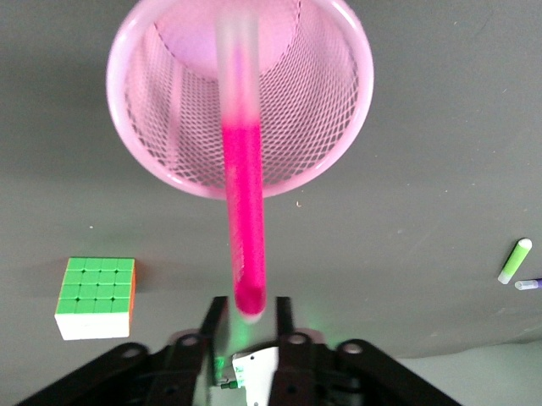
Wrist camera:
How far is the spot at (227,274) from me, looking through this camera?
38.5 centimeters

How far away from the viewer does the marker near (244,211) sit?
12.1 centimeters

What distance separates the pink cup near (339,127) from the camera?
13.3 centimeters

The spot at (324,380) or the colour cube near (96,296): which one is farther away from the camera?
the colour cube near (96,296)

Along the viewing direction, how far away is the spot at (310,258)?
38.8 centimeters

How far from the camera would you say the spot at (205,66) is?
18.0 centimeters

